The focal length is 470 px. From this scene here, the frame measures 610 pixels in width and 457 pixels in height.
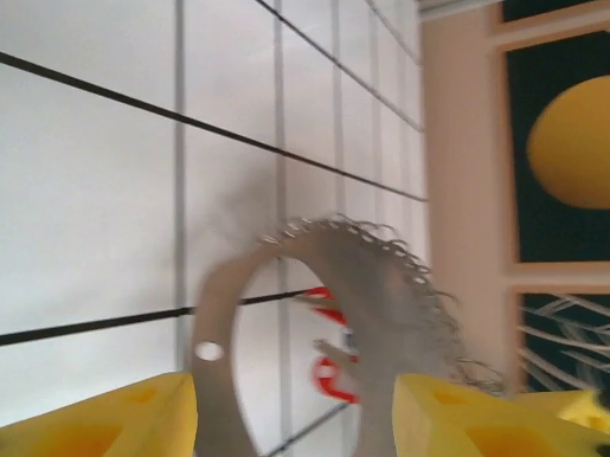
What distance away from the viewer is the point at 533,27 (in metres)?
0.68

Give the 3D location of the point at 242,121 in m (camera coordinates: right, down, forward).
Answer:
(-0.039, -0.067, 0.290)

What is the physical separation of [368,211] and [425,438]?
40.4 centimetres

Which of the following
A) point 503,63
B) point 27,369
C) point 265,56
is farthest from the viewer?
point 503,63

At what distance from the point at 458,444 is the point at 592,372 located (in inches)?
26.83

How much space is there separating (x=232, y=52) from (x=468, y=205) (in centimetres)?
51.0

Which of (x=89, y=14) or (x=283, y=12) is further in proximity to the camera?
(x=283, y=12)

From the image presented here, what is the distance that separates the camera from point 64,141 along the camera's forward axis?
0.599 feet

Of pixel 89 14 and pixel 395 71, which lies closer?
pixel 89 14

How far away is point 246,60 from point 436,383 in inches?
10.19

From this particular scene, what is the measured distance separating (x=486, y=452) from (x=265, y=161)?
0.847ft

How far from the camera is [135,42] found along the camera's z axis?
21.7 cm

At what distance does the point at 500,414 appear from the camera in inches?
2.92

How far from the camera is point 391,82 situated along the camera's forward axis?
56.0 centimetres

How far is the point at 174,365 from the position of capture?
0.23m

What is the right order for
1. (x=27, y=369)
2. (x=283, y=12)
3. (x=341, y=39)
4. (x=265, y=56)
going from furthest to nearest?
(x=341, y=39), (x=283, y=12), (x=265, y=56), (x=27, y=369)

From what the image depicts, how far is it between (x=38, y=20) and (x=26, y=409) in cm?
14.6

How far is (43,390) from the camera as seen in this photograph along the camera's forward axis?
170 mm

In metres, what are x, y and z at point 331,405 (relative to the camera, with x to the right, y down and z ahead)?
(0.021, 0.143, 0.379)

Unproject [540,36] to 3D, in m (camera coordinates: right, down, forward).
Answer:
(0.336, -0.274, 0.672)

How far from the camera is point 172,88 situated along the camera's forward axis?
0.779 feet

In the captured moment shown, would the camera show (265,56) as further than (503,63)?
No

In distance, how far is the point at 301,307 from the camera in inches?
13.54
